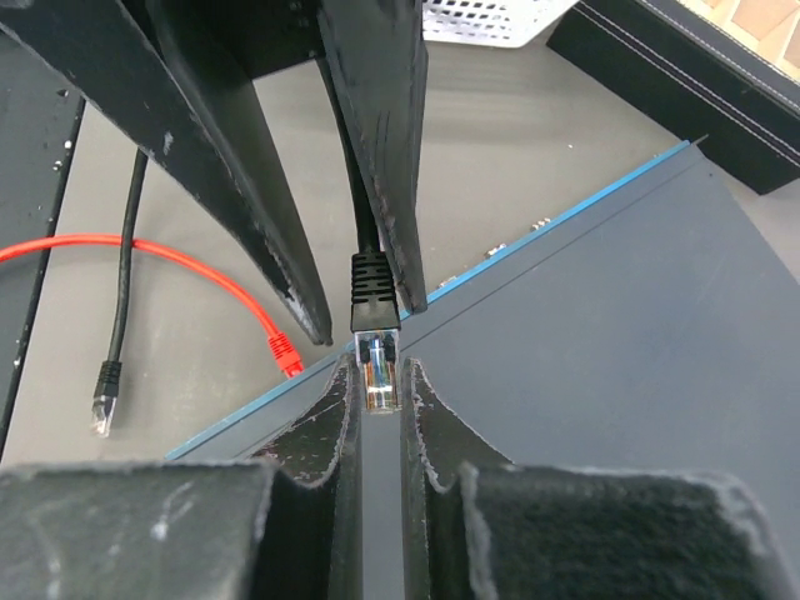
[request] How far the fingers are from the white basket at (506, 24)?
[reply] 34.8 cm
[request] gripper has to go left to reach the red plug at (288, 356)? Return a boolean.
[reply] true
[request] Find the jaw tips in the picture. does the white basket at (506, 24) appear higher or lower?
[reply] higher
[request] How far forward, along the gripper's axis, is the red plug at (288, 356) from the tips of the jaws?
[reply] 8.4 cm
